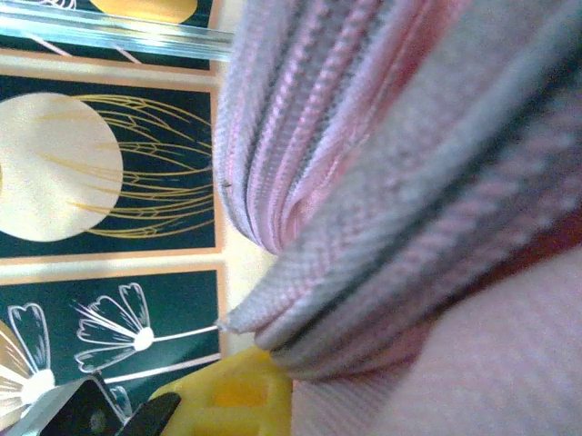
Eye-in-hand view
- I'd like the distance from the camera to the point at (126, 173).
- I'd estimate 647 mm.
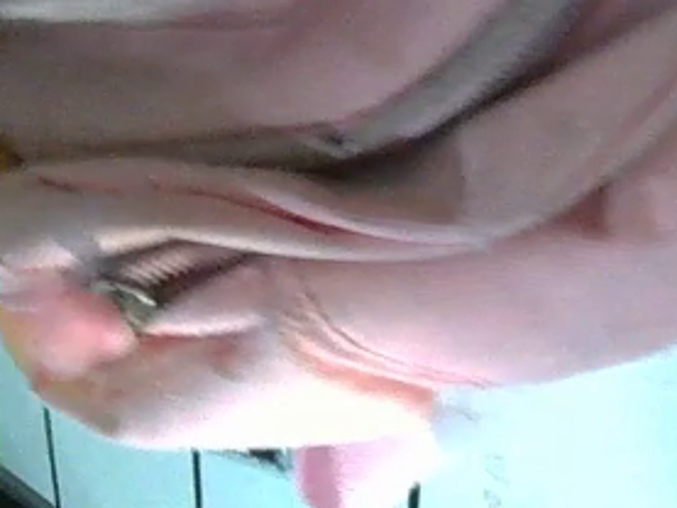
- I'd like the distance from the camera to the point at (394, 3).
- I'd estimate 139 mm.
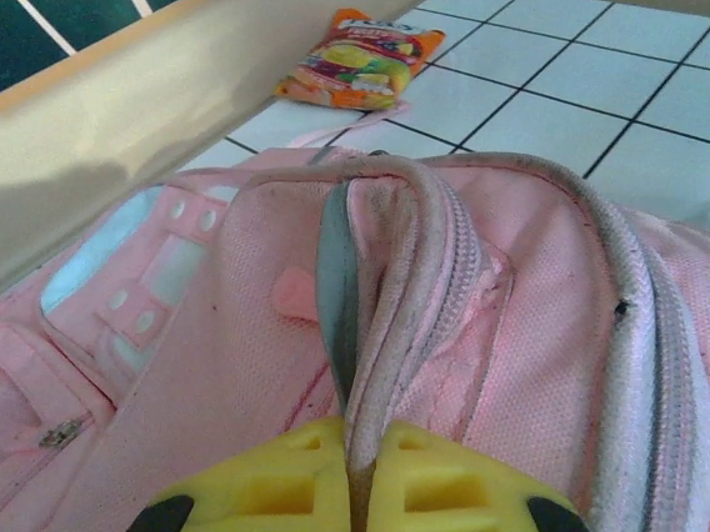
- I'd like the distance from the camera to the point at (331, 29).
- I'd estimate 543 mm.
